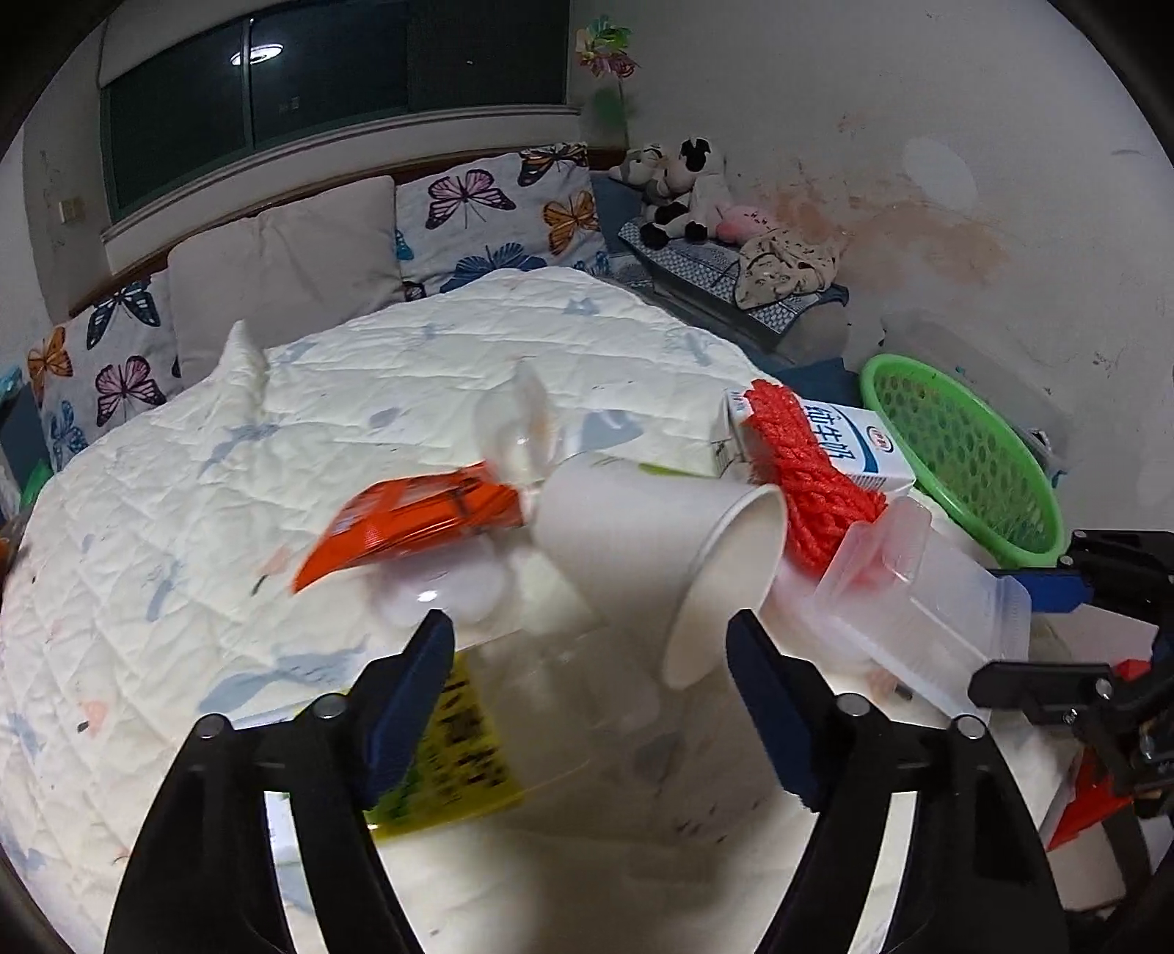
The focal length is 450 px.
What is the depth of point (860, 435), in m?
0.220
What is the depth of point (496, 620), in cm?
18.9
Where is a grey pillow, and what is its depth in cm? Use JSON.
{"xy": [307, 266], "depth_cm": 74.9}
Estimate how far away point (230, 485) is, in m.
0.229
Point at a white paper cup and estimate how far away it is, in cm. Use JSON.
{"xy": [666, 551], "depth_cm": 13.2}
